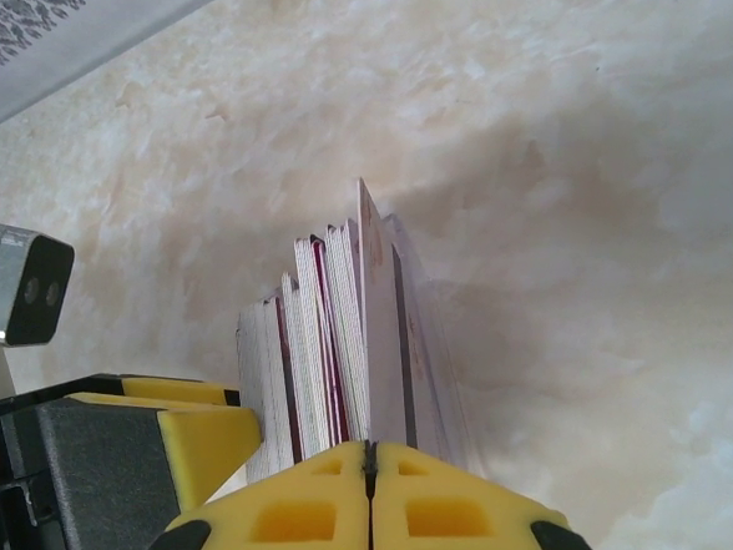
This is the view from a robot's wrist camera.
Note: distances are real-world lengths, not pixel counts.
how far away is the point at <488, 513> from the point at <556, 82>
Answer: 0.200 m
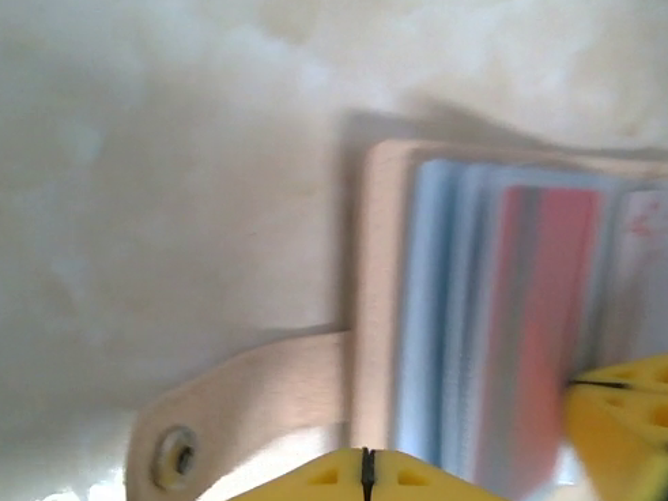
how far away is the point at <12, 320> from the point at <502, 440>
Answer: 0.115 m
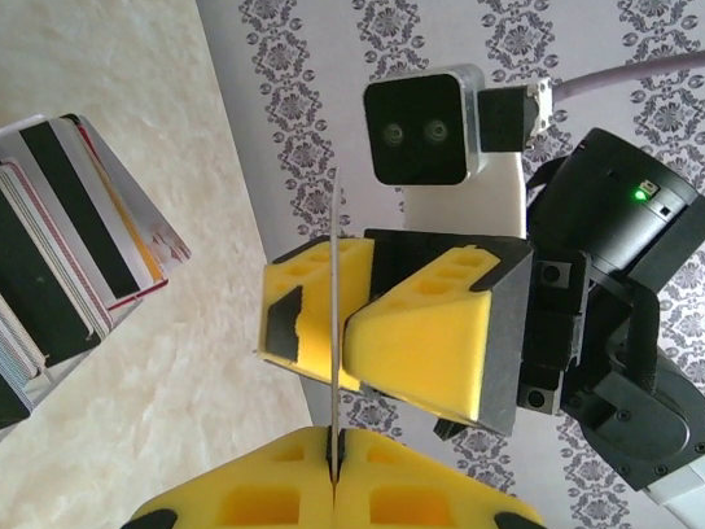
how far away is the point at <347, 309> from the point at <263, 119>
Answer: 0.504 m
